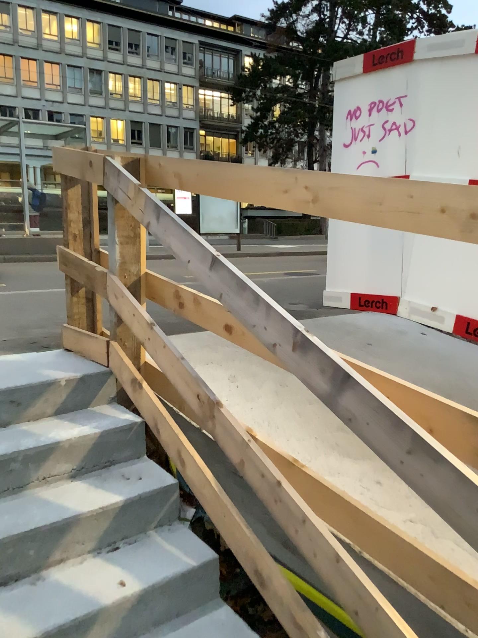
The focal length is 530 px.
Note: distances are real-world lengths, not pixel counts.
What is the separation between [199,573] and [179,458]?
1.30ft

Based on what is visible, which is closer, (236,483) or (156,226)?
(156,226)

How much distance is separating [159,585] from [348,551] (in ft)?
2.24

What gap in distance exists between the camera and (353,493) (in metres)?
1.86

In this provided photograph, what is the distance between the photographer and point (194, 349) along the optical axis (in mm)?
3133

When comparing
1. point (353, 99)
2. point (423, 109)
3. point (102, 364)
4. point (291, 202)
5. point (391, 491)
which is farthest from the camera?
point (353, 99)

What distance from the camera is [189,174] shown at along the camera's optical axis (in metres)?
2.06

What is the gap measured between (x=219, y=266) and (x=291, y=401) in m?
1.14

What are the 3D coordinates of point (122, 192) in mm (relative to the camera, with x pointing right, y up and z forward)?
(-483, 499, 2201)

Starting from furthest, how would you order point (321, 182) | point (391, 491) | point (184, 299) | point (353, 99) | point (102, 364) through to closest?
point (353, 99), point (102, 364), point (184, 299), point (391, 491), point (321, 182)

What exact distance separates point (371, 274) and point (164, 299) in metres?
2.72

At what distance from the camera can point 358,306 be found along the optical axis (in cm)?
457

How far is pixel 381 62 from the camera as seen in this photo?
13.7 ft

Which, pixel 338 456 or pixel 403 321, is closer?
pixel 338 456

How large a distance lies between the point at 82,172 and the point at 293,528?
1.86 m

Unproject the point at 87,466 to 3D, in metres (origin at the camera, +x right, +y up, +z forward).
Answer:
(-0.61, -0.62, 2.12)

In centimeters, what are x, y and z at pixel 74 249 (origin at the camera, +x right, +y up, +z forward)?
(-85, 33, 275)

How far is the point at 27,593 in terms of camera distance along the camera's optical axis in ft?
5.51

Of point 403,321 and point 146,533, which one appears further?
point 403,321

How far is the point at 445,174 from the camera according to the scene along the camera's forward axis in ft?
12.6

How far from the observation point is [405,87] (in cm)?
403

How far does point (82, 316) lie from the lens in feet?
9.27

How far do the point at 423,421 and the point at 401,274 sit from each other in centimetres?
312
